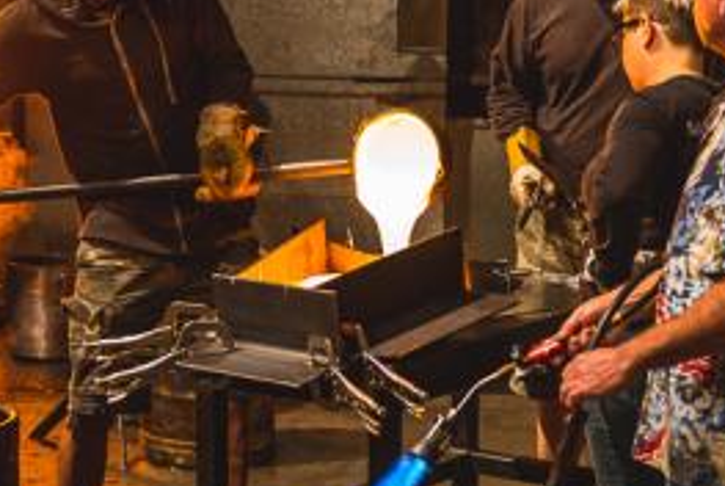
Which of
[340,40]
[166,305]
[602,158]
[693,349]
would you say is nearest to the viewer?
[693,349]

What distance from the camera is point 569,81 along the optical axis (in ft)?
24.5

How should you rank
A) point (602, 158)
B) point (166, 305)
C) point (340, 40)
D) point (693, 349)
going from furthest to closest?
1. point (340, 40)
2. point (166, 305)
3. point (602, 158)
4. point (693, 349)

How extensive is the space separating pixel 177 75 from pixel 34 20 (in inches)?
19.9

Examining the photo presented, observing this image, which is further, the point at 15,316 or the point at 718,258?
the point at 15,316

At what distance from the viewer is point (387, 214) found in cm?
690

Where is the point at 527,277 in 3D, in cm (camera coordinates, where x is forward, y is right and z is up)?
(694, 54, -11)

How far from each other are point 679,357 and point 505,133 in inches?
129

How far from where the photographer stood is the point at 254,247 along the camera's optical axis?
719 cm

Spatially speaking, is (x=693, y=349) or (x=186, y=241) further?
(x=186, y=241)

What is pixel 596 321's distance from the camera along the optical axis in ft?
17.9

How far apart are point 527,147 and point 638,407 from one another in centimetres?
190

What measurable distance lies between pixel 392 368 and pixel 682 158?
98cm

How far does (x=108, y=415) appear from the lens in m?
6.82

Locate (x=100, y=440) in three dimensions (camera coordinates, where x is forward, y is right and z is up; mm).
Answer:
(6862, -861, -649)

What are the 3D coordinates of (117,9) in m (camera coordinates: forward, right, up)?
(6.82, -0.80, 0.76)

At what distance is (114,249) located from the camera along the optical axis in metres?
6.90

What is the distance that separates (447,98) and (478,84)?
17 cm

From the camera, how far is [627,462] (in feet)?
19.2

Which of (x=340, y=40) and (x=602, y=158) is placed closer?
(x=602, y=158)

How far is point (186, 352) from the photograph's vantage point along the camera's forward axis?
6.02 meters

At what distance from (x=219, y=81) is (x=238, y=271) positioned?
744mm

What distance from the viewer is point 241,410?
762 centimetres
